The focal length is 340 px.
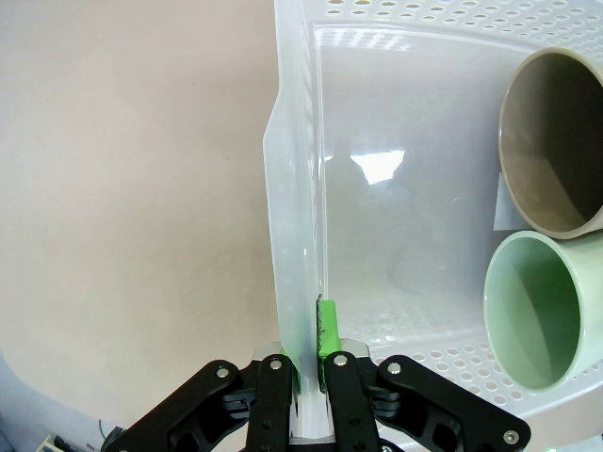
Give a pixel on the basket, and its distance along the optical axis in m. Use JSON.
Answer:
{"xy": [293, 234], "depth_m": 0.107}

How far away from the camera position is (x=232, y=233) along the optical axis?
228 millimetres

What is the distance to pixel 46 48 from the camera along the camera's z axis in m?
0.20

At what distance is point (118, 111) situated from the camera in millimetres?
209

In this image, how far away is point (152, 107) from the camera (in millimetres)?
206

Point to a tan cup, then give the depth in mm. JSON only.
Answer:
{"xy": [557, 140], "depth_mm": 164}

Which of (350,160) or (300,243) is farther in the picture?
(350,160)

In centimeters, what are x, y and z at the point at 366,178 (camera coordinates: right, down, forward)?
(4.0, -3.2, 20.5)

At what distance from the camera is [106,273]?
0.26 m

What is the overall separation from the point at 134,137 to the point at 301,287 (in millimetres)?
177

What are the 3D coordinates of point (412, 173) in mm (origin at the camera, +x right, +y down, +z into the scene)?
(69, -35, 202)

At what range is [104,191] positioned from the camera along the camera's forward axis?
9.08 inches

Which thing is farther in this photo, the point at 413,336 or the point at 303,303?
the point at 413,336

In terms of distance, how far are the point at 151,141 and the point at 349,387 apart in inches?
7.86

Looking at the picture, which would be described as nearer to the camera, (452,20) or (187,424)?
(187,424)

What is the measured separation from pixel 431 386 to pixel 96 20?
0.30m

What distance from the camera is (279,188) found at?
0.335 ft

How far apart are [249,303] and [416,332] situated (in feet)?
0.41

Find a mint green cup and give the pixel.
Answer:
(543, 314)

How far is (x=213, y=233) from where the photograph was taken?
229mm
